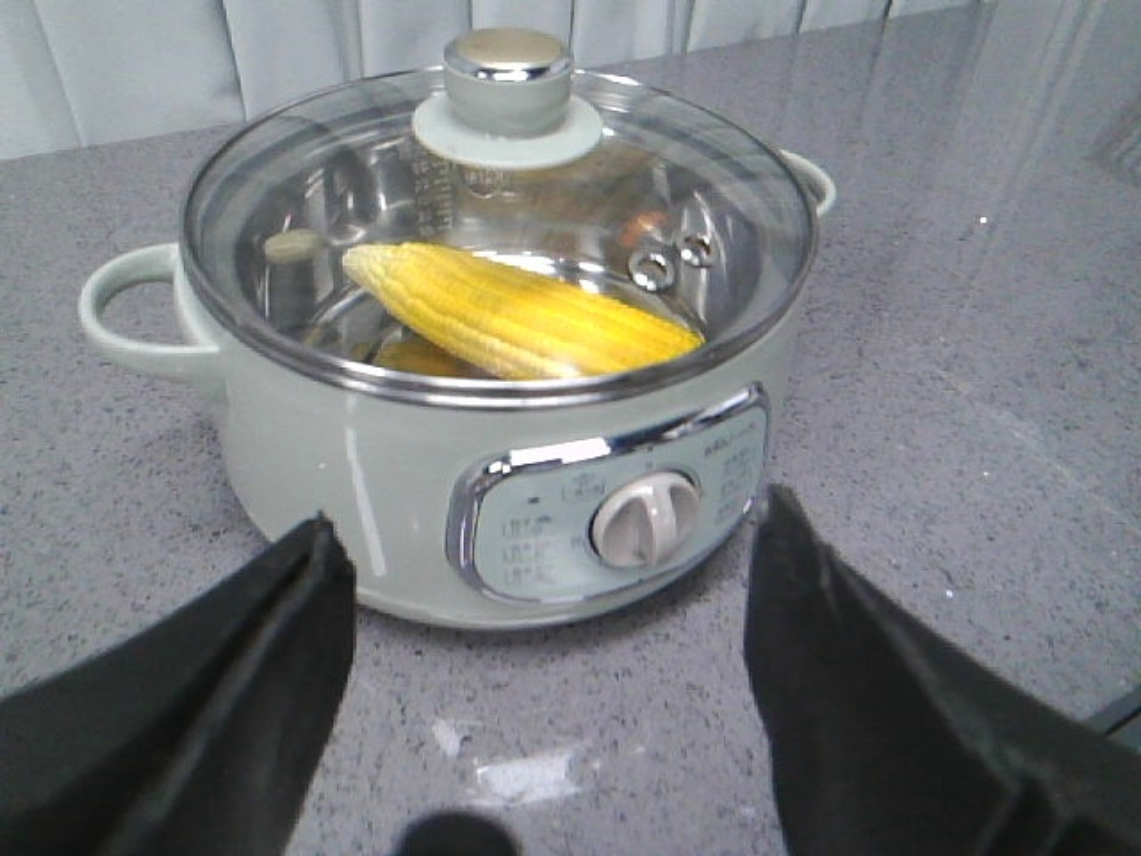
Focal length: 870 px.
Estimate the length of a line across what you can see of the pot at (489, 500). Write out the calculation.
Actual size ≈ 23.5 cm
Edge pixels: (192, 185), (761, 470)
Apparent size = √((761 - 192)² + (470 - 185)²) = 636 px
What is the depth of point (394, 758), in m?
0.309
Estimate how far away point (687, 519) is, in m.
0.293
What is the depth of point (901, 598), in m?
0.368
